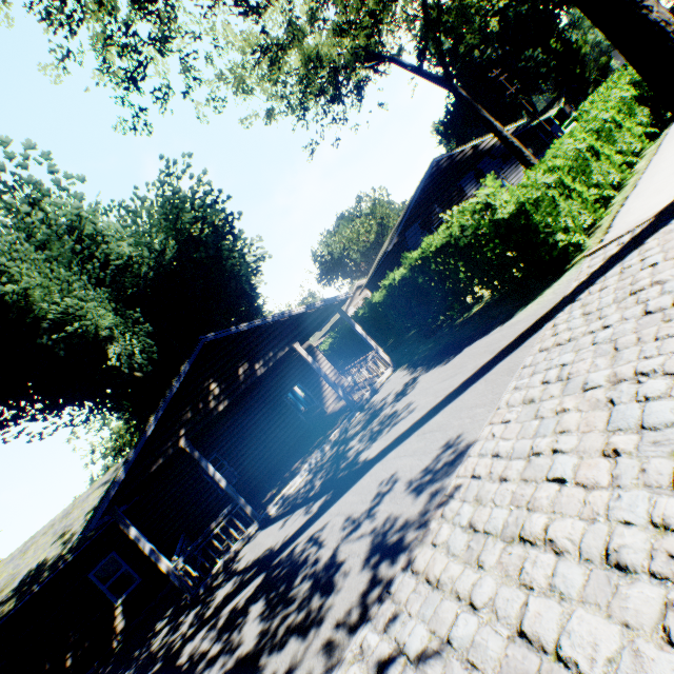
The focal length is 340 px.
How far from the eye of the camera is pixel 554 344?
5824 mm

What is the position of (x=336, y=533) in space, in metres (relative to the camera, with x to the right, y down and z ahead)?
(-0.01, 3.76, 6.46)

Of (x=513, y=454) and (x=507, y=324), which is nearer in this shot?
(x=513, y=454)

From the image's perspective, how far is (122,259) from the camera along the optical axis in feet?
72.4

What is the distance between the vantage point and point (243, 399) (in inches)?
650

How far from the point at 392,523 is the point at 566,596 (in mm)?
2983

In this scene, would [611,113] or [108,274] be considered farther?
[108,274]

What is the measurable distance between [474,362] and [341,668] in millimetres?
6177

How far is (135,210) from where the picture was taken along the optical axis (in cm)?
1939

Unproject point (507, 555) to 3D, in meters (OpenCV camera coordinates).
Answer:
(1.64, 2.11, 3.25)

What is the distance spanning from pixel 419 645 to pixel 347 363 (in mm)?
29844

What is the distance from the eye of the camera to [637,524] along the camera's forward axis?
8.62 ft

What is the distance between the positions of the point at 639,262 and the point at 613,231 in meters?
2.56

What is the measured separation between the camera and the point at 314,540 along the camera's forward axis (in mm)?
6938

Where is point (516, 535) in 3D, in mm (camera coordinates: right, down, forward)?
(1782, 1970, 3344)

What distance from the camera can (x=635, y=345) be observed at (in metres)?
4.18

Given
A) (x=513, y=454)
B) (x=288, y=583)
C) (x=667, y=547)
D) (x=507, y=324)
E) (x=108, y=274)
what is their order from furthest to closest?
(x=108, y=274)
(x=507, y=324)
(x=288, y=583)
(x=513, y=454)
(x=667, y=547)

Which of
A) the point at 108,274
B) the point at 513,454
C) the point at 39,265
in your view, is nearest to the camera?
the point at 513,454

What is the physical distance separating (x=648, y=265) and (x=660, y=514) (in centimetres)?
461

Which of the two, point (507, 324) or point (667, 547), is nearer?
point (667, 547)

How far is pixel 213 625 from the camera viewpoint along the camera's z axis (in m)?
7.43

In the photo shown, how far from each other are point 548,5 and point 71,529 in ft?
311

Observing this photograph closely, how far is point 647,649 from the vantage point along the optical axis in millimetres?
2064
